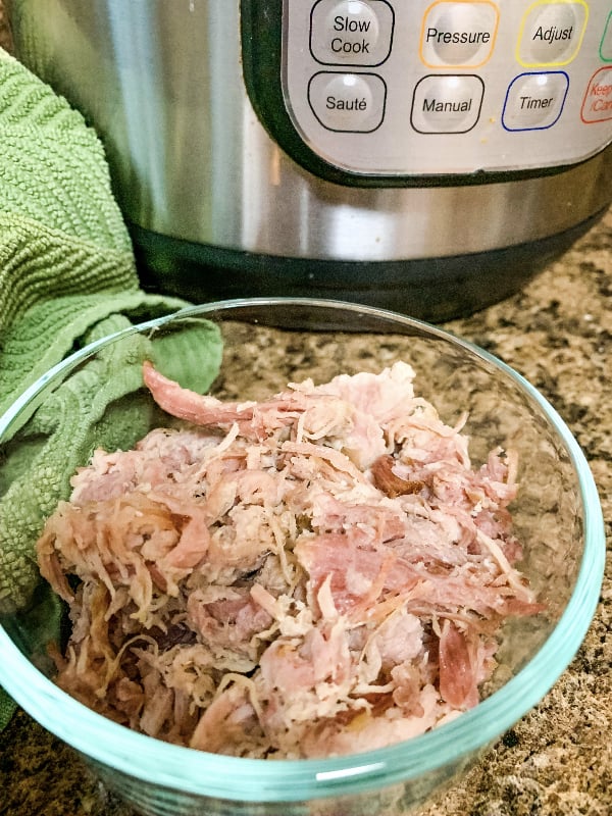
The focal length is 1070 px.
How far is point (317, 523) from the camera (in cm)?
31.6
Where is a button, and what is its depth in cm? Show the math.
Location: (348, 101)
Edges: (308, 94), (384, 107)
Apparent size = sqrt((384 - 308)^2 + (107 - 94)^2) = 77 px
Real size: about 2.5 cm
Distance = focal length * real size / apparent size = 1070 * 2.5 / 77 = 34.7 cm
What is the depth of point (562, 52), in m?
0.355
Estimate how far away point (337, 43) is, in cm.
33.7
